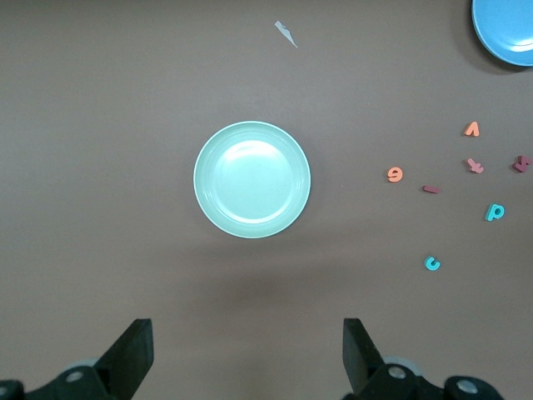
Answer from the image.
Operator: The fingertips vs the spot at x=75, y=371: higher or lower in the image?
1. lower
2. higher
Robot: 2.
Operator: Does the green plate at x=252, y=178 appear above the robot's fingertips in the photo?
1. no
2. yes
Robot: 2.
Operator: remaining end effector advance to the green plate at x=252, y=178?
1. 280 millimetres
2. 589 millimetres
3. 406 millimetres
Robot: 3.
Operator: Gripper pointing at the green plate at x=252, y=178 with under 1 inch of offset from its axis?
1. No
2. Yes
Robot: 1.
